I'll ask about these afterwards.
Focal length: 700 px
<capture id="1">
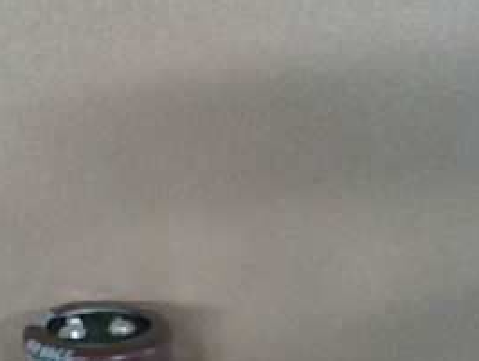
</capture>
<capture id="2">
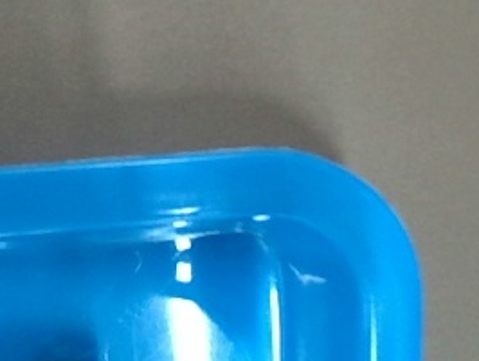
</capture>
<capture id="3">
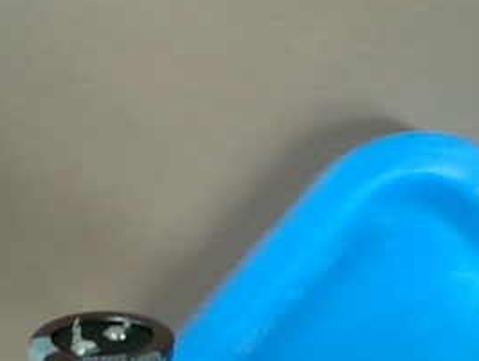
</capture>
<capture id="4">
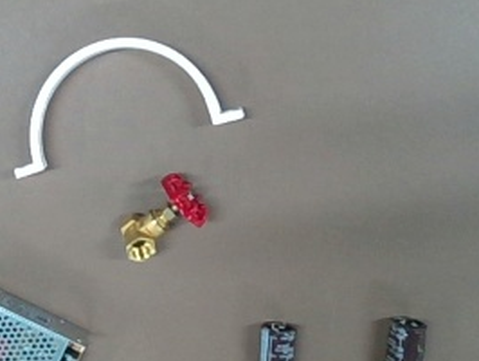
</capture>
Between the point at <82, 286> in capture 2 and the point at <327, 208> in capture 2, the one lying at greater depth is the point at <82, 286> in capture 2.
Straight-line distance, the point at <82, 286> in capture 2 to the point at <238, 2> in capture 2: 80 mm.
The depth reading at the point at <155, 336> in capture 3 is 146 mm.
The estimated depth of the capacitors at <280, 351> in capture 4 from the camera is 611 mm.
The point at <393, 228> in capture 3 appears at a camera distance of 253 mm.
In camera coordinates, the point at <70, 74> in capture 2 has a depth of 165 mm.
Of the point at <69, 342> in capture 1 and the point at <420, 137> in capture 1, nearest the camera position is the point at <69, 342> in capture 1.
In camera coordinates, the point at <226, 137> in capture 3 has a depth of 254 mm.
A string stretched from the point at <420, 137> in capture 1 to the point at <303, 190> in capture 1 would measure 28 mm.
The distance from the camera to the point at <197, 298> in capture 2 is 179 mm.
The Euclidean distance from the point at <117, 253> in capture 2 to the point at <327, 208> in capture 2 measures 55 mm.
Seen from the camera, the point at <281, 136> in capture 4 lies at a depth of 614 mm.
